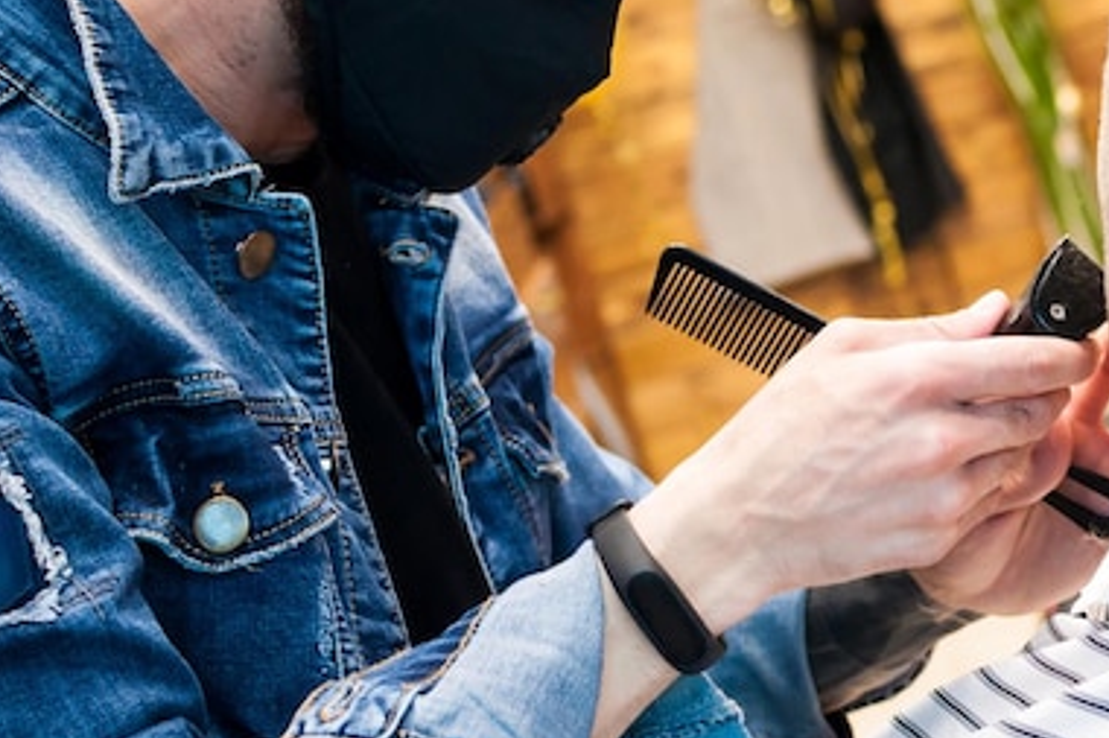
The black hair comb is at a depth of 35.4 inches.
